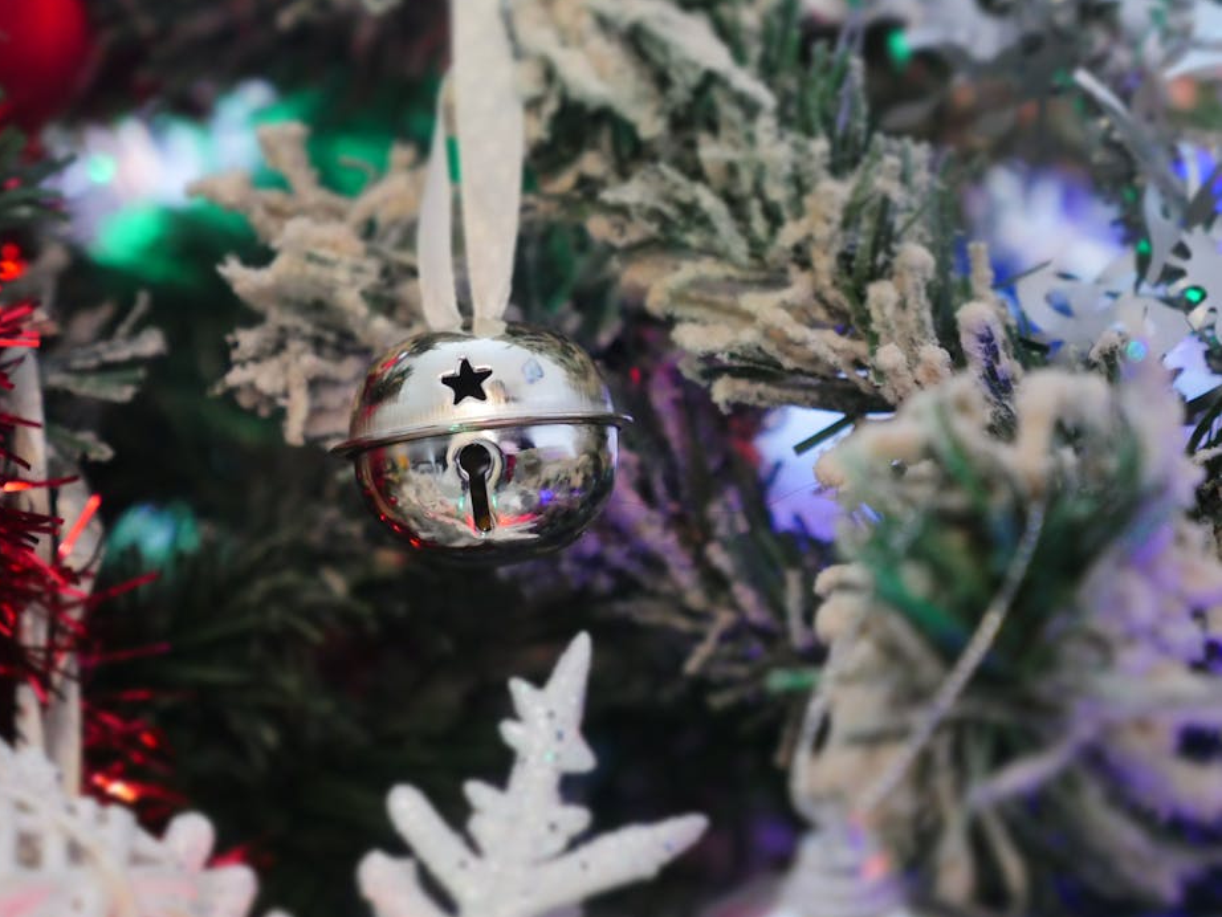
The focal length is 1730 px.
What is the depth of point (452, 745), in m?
0.403
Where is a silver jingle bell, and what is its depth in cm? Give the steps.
Location: (485, 440)
Endpoints: (337, 447), (614, 447)
Size in pixels = 614 − 337 = 277 px
Actual size ≈ 4.8 cm
Depth = focal length × actual size / size in pixels = 1730 × 4.8 / 277 = 30.0 cm
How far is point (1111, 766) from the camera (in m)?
0.231
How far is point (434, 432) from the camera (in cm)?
29.7
